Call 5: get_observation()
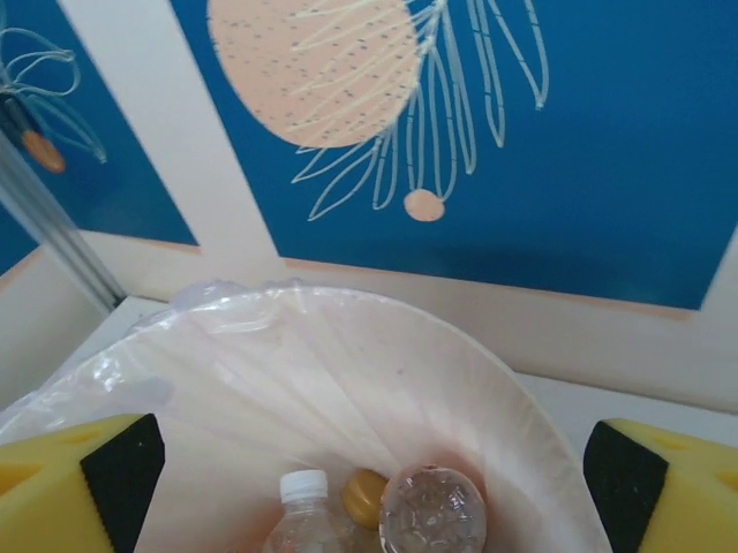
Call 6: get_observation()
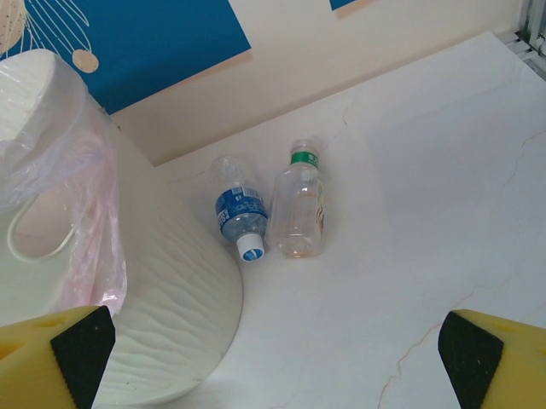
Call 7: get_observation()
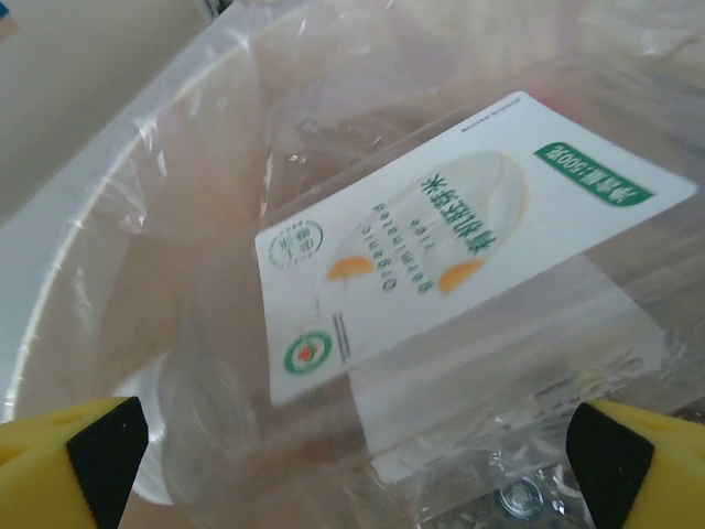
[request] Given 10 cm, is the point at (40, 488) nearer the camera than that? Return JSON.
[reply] {"answer": true}
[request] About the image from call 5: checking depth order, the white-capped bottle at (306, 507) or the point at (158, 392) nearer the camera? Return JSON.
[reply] {"answer": "point at (158, 392)"}
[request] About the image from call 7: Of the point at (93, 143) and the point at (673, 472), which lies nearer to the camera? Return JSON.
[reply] {"answer": "point at (673, 472)"}
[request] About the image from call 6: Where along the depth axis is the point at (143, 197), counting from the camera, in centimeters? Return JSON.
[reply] {"answer_cm": 26.6}
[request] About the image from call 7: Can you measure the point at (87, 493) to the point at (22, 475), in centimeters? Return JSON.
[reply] {"answer_cm": 1.7}
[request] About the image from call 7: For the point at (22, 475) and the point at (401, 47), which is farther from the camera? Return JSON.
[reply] {"answer": "point at (401, 47)"}
